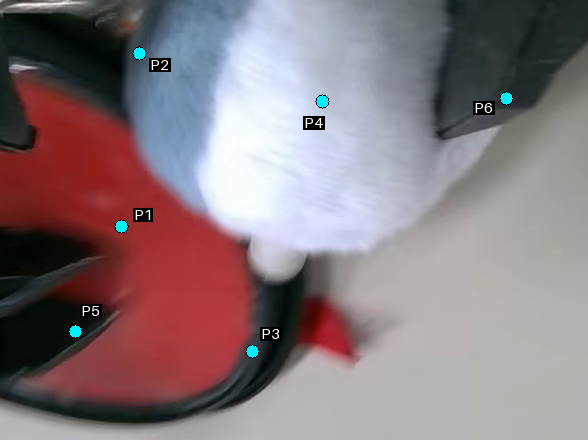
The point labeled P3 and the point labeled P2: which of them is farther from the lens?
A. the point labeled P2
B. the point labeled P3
B
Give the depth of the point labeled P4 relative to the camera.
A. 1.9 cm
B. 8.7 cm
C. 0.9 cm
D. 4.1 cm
B
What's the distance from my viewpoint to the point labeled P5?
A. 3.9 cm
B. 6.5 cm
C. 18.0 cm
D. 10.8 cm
C
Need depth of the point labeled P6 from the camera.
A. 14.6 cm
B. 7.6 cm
B
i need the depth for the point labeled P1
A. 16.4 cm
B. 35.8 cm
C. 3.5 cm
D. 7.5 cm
A
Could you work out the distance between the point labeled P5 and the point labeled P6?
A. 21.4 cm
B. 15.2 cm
B
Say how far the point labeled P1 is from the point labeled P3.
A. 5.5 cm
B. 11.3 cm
A
